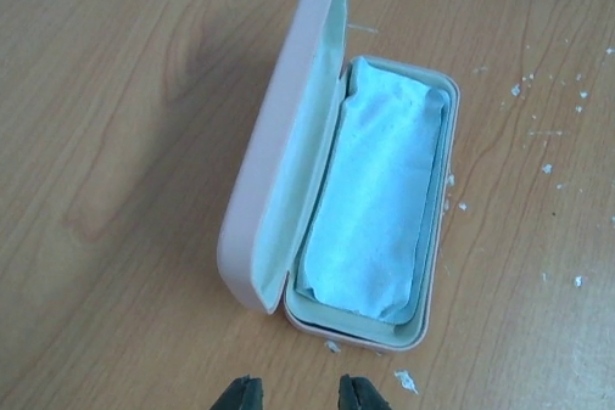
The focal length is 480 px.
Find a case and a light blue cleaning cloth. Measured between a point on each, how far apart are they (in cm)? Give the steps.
Case: at (278, 186), depth ~ 17.3 cm
Light blue cleaning cloth: at (362, 268), depth ~ 24.0 cm
Gap across the image ~ 5.3 cm
Depth gap = 24.0 - 17.3 = 6.7 cm
Total distance = sqrt(gap across the image**2 + depth gap**2) = sqrt(5.3**2 + 6.7**2) = 8.5 cm
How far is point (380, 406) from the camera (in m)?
0.077
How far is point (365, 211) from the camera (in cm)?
24.9
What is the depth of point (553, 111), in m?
0.290
